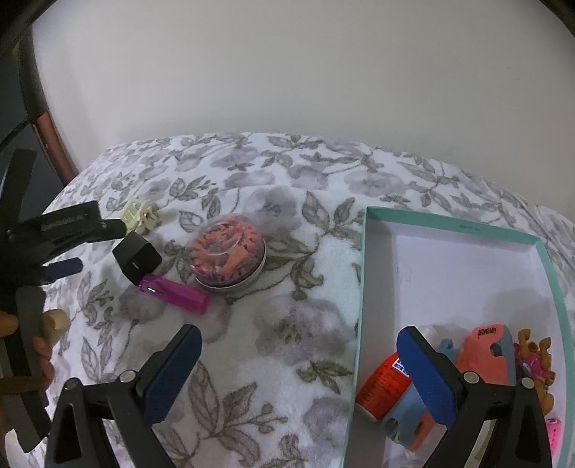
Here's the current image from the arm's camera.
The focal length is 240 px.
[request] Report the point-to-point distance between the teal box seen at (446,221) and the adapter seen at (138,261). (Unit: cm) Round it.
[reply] 30 centimetres
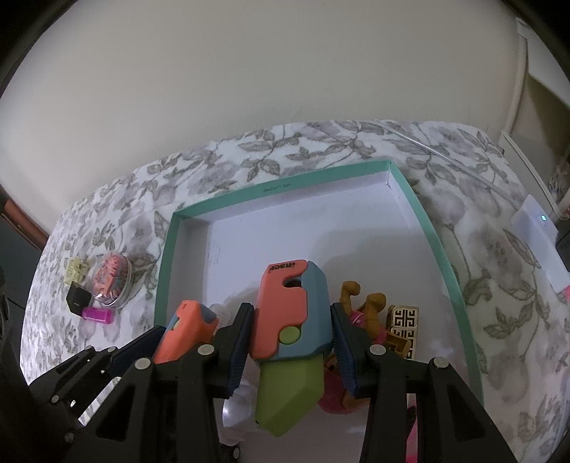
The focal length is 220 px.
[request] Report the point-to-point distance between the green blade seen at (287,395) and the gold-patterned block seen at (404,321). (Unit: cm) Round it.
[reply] 9 centimetres
